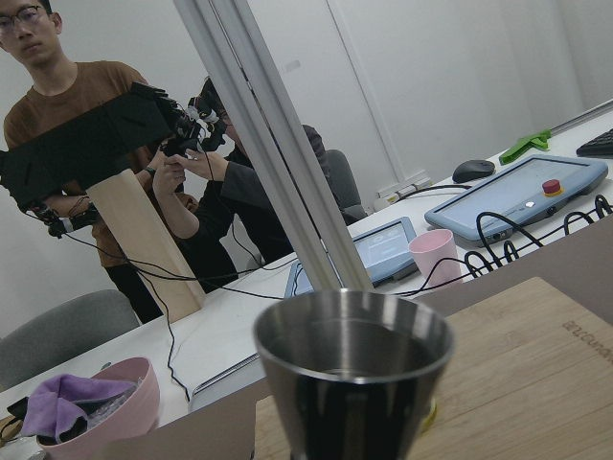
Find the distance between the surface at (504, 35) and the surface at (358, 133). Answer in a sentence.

From the surface at (504, 35) to the surface at (358, 133) it is 35.9 inches.

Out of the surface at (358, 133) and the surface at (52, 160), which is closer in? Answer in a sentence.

Measured from the camera, the closer of the surface at (358, 133) and the surface at (52, 160) is the surface at (52, 160).

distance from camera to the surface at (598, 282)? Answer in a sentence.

The distance from the camera to the surface at (598, 282) is 17.4 inches.

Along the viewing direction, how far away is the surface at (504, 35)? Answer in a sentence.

In camera coordinates, the surface at (504, 35) has a depth of 91.9 inches.

